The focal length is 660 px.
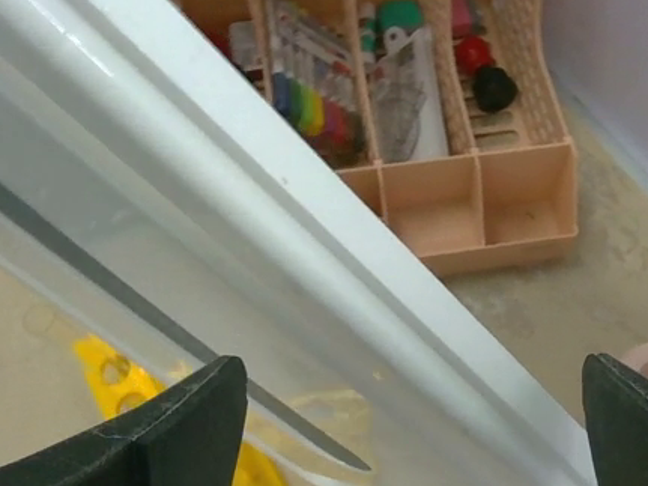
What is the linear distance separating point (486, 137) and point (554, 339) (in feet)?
0.701

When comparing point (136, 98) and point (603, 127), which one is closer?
point (136, 98)

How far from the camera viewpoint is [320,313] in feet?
0.454

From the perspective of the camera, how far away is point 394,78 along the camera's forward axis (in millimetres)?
644

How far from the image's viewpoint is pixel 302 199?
0.410ft

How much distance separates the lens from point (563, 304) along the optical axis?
55.2cm

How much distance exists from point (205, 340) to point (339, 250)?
8.7 centimetres

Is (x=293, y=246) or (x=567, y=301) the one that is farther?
(x=567, y=301)

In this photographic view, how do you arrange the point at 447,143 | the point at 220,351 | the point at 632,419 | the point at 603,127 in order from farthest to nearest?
1. the point at 603,127
2. the point at 447,143
3. the point at 220,351
4. the point at 632,419

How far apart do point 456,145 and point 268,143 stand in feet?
1.588

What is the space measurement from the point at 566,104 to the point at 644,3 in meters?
0.142

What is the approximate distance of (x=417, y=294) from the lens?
5.37 inches

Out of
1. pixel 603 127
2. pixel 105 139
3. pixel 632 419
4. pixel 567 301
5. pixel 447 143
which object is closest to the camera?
pixel 632 419

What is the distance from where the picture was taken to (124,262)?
18.0 centimetres

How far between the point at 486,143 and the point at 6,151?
21.00 inches

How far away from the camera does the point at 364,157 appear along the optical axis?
629 millimetres

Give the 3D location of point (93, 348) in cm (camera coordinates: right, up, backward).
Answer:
(-15.8, -7.4, -47.7)

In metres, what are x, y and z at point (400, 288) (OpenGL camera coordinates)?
(0.016, -0.009, -0.134)

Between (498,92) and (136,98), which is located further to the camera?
(498,92)

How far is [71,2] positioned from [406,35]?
58.5 cm

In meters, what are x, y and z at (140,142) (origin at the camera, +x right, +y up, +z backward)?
(-0.031, 0.017, -0.121)

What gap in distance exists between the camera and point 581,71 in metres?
0.646

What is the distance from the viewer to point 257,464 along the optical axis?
0.501 meters
